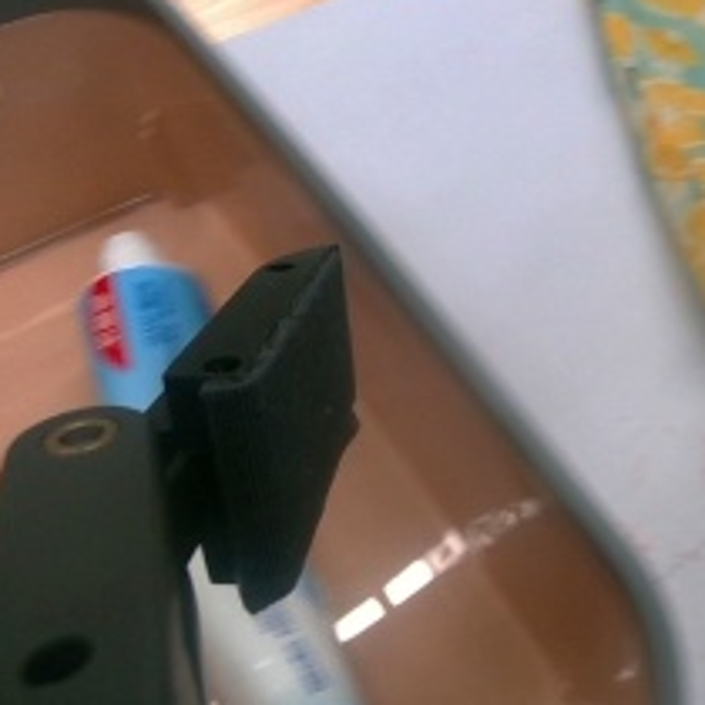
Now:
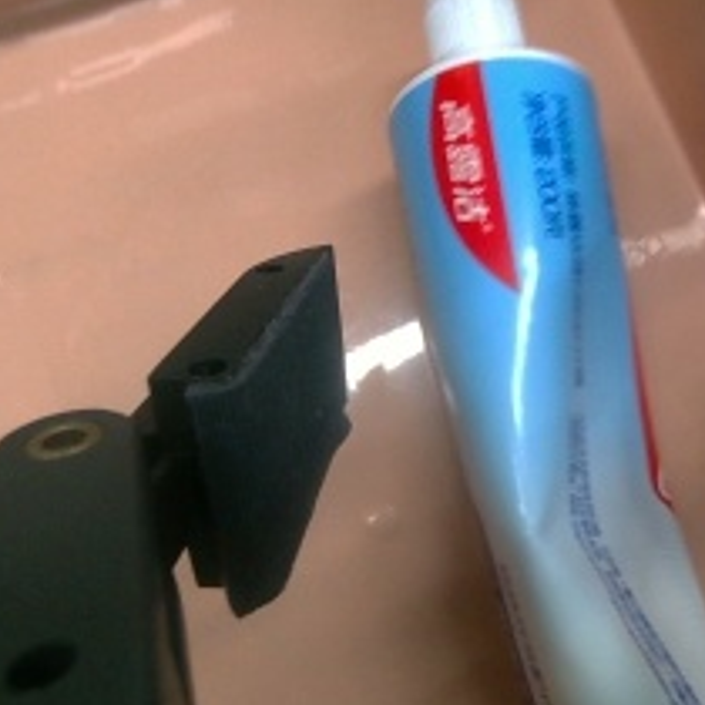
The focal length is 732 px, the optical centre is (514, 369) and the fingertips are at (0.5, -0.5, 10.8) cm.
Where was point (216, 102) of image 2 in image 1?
out of view
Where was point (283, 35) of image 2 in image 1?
[36, 293]
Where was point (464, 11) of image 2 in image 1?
[119, 255]
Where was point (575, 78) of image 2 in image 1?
[175, 272]
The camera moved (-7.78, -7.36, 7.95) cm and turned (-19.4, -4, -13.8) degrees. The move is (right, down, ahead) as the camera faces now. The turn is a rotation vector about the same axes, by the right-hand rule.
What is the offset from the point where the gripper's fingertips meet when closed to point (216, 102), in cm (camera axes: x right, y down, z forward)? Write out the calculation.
In image 1: out of view, so can't triangulate
Depth ≈ 14.6 cm
Right of the camera = (x - centre x) × depth / focal length = (216 - 514) × 14.6 / 732 = -5.9 cm
Down from the camera = (y - centre y) × depth / focal length = (102 - 369) × 14.6 / 732 = -5.3 cm
Offset = (right, down, depth) - fingertips = (-5.9, -5.3, 14.6) - (0.5, -0.5, 10.8) = (-6.4, -4.8, 3.8) cm
If I closed now, would that point be between the fingertips? no
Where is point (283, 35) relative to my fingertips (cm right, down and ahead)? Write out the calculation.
In image 1: (36, 293)
Lens distortion: small
Without the rotation = (36, 293) rotated by (19.4, 4, 13.8) degrees = (117, -87)
Shift in x = 117 - 283 = -166 px
Pixels from centre = 117 - 514 = -397 px
Depth = (focal length × move right - pixels from centre × move ahead) / shift = (732 × (-7.78) - (-397) × 7.95) / (-166) = (-5694.96 - (-3156.15)) / (-166) = -2538.81 / (-166) = 15.3 cm
Right of the camera = (x - centre x) × depth / focal length = (283 - 514) × 15.3 / 732 = -4.8 cm
Down from the camera = (y - centre y) × depth / focal length = (35 - 369) × 15.3 / 732 = -7.0 cm
Offset = (right, down, depth) - fingertips = (-4.8, -7.0, 15.3) - (0.5, -0.5, 10.8) = (-5.3, -6.5, 4.5) cm
If I closed now, would that point be between the fingertips? no
